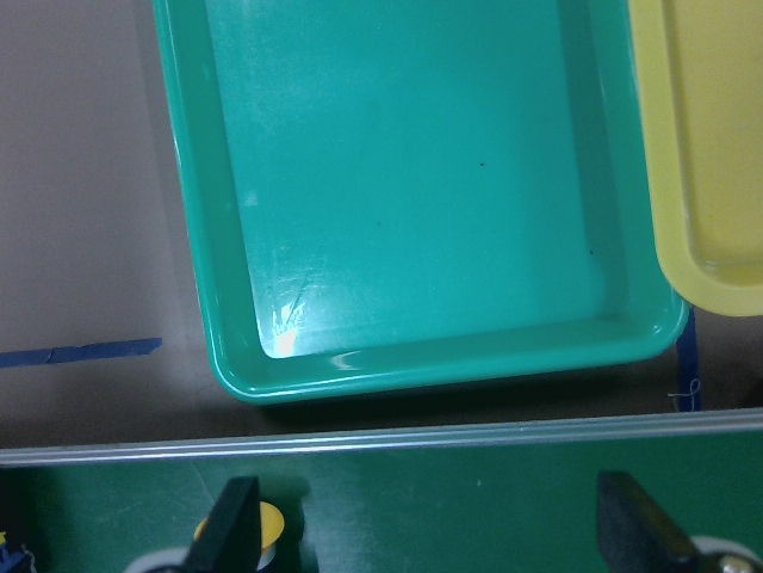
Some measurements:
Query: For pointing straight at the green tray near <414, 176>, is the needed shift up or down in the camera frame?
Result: Up.
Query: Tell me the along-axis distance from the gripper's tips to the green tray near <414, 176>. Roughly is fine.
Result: Approx. 158 mm.
